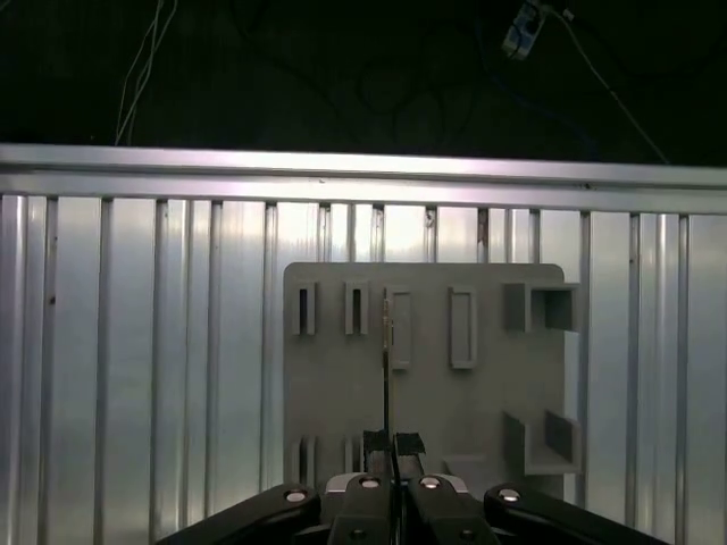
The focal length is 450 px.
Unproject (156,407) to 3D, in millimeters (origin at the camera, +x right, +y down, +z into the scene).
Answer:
(-150, 94, 327)

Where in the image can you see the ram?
[385,352]

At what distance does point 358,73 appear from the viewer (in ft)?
3.851

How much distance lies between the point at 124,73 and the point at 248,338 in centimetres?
113.6

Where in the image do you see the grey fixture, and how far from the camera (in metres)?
[329,397], 0.326 metres

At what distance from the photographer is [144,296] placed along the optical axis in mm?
327

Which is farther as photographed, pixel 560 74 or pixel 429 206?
pixel 560 74

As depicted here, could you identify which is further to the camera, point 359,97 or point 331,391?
point 359,97

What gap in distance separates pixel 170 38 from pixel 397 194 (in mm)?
1128

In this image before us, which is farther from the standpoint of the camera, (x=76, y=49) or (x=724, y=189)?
(x=76, y=49)

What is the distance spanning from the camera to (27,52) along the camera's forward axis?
1.142 meters

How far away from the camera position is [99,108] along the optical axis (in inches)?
45.11

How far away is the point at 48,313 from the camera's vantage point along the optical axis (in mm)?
325

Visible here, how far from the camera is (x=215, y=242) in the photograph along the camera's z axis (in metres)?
0.335

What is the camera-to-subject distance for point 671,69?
1213 mm

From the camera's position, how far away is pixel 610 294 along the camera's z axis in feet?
1.127

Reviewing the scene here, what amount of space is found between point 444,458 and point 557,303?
0.452 ft

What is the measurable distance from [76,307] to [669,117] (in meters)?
1.445

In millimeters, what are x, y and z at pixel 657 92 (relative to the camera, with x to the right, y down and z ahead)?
(803, -508, 1209)
